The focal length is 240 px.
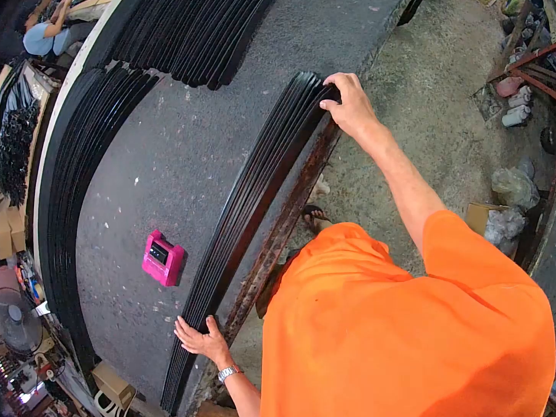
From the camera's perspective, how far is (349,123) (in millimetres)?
359

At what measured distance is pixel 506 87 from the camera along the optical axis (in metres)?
0.826

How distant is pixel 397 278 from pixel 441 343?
21.5 cm

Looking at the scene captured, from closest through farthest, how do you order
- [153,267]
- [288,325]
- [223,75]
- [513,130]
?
[288,325] < [223,75] < [153,267] < [513,130]

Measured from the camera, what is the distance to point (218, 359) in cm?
47.8

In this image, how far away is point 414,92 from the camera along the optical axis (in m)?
1.087

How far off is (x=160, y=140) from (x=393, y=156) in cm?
51.3

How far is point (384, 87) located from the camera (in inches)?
44.03

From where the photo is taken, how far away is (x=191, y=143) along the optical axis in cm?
49.8

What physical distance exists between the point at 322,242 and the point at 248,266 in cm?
17.1

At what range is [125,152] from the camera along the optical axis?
1.764ft

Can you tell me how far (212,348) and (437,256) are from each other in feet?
1.734

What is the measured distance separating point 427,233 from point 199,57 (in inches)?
23.33

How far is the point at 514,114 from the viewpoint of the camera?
83.4 cm

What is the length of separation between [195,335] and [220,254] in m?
0.239

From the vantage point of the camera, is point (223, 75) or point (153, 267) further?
point (153, 267)

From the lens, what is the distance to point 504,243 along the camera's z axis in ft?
2.940

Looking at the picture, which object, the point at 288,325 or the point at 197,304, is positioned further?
the point at 197,304

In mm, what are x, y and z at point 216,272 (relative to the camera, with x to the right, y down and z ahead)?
(-138, 139, 496)

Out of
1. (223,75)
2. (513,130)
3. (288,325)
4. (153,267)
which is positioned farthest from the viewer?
(513,130)

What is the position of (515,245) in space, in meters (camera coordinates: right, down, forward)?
(1.422, 0.232, 0.860)

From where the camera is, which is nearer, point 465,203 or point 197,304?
point 197,304

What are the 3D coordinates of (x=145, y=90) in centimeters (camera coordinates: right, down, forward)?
(-37.4, -31.7, 51.1)
